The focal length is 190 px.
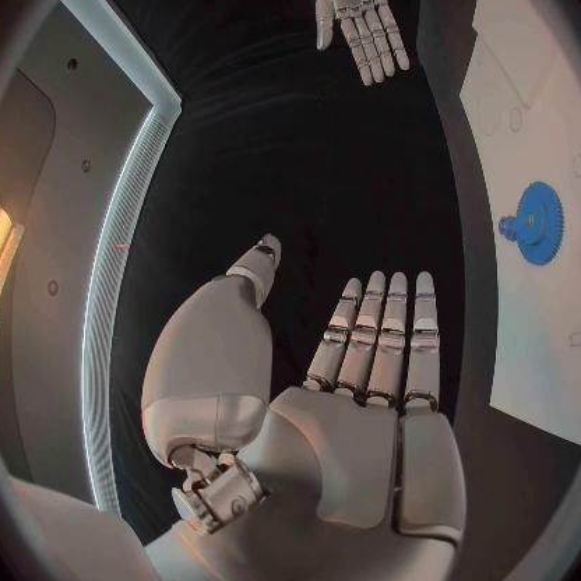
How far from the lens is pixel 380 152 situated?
0.585m

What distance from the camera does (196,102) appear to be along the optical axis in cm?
105.2

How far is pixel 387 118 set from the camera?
1.941 feet

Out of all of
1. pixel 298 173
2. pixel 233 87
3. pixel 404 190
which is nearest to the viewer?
pixel 404 190

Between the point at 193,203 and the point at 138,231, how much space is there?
0.550 meters

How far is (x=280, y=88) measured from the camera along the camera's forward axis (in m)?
0.797

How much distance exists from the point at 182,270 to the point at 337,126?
2.884ft

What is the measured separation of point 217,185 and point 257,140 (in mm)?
263

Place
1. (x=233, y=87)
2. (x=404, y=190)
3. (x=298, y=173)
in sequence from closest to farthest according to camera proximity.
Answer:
(x=404, y=190), (x=298, y=173), (x=233, y=87)

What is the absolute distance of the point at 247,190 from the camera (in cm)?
76.4

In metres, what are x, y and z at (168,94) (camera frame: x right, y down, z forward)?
(-0.994, -1.239, 1.010)

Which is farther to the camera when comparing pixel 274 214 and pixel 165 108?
pixel 165 108

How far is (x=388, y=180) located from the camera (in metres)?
0.561

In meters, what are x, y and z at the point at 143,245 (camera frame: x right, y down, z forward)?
(-0.940, -0.221, 0.985)

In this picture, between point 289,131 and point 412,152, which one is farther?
point 289,131

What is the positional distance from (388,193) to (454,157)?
34.0 centimetres

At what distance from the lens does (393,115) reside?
584 millimetres

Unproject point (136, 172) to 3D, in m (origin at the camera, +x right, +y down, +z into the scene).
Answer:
(-1.107, -0.656, 0.986)

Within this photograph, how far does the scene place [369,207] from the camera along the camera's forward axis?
1.881 feet

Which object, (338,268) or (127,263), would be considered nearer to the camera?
(338,268)

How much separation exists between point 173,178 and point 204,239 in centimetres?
52.6

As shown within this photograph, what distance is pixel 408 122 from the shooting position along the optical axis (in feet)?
1.831

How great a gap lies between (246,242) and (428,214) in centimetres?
66.0
